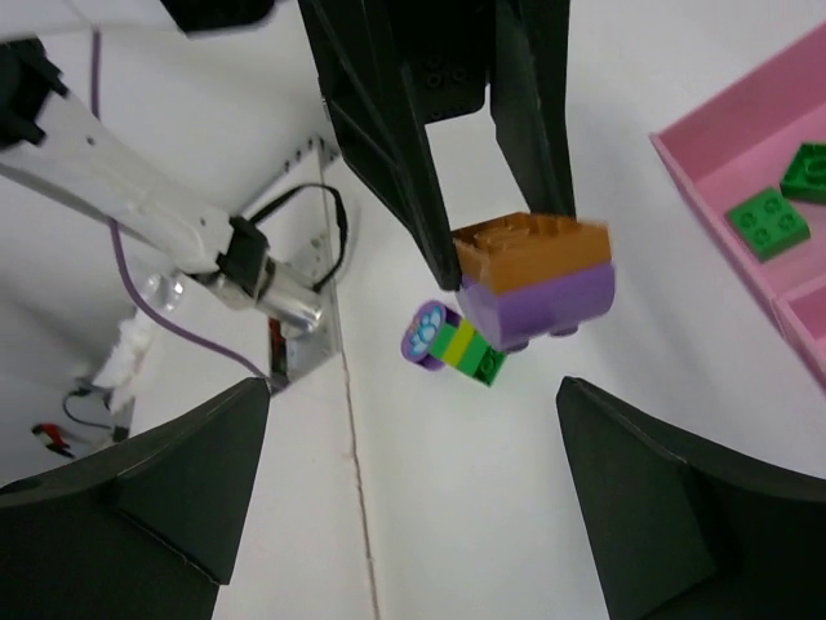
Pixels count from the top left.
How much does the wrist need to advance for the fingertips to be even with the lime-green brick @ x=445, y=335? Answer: 20.7 centimetres
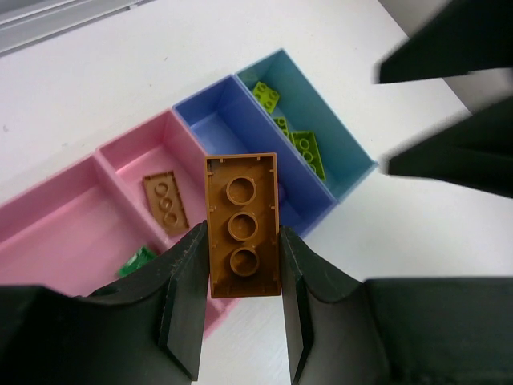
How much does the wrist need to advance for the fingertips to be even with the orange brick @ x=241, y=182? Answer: 1.2 centimetres
